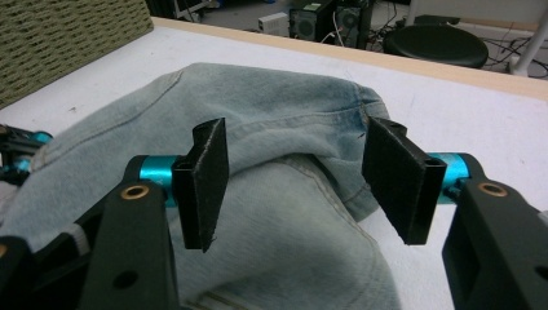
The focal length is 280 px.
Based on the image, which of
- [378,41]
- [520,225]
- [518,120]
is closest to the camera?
[520,225]

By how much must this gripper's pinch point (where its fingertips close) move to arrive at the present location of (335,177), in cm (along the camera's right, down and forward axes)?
(3.6, 1.0, 9.4)

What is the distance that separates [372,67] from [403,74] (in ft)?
0.129

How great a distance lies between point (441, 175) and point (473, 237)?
0.061ft

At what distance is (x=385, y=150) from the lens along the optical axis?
0.096m

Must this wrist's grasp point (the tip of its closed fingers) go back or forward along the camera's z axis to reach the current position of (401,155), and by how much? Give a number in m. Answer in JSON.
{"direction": "back", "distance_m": 0.026}

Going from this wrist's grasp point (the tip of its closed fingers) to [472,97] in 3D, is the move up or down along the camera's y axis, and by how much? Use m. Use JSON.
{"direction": "up", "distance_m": 0.070}

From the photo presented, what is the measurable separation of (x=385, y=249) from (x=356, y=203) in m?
0.037

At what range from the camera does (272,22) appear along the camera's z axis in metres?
1.973

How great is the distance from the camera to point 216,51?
1.439 feet

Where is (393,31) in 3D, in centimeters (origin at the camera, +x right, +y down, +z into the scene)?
(42.5, -43.6, 99.1)

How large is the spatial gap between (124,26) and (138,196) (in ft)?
1.684

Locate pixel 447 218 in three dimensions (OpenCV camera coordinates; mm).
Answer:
(130, 48, 209)

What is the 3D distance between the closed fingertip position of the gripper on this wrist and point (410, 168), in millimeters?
43

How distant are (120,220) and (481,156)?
289mm

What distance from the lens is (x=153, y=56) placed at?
44.3 centimetres

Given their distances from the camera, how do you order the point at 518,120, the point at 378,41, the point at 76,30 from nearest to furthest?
the point at 518,120 < the point at 76,30 < the point at 378,41

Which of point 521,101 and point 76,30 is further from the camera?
point 76,30

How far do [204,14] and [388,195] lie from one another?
2.757m

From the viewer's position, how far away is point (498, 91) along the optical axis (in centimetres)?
31.8

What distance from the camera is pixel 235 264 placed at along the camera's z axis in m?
0.159

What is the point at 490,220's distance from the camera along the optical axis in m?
0.062

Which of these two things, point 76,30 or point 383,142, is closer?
point 383,142

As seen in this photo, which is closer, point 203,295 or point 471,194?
point 471,194

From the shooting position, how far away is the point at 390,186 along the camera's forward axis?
93 millimetres

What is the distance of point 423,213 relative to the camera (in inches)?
3.20

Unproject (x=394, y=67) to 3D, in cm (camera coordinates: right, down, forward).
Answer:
(16.3, -11.7, 37.7)
